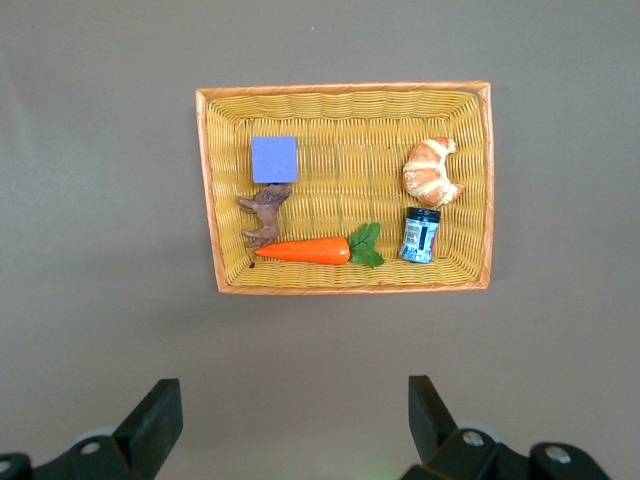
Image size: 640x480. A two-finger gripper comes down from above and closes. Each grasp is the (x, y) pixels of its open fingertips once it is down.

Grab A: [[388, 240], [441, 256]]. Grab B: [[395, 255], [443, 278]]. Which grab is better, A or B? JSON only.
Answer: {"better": "A", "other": "slips"}

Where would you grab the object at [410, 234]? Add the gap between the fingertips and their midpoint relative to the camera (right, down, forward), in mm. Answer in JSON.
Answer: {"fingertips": [[396, 230], [438, 236]], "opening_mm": 65, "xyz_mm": [145, -12, 592]}

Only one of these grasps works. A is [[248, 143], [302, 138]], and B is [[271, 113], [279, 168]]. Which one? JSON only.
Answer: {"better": "A", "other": "finger_hits_object"}

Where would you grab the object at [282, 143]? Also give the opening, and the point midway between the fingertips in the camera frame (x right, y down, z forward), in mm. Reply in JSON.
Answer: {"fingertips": [[248, 161], [304, 160]], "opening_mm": 81, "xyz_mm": [-66, -116, 558]}

